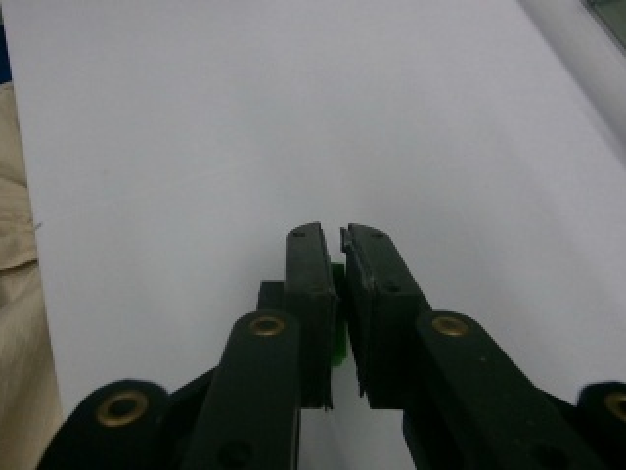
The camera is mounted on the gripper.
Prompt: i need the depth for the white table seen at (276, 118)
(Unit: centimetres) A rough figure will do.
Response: 14cm

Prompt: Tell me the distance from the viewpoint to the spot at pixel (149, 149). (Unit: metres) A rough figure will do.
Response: 0.13m

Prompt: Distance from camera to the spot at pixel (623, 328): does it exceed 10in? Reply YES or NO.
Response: NO

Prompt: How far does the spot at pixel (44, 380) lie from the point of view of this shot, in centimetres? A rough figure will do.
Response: 17cm

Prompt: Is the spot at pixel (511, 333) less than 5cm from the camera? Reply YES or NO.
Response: NO

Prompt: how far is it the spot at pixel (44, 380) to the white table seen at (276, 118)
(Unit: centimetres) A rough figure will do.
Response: 14cm

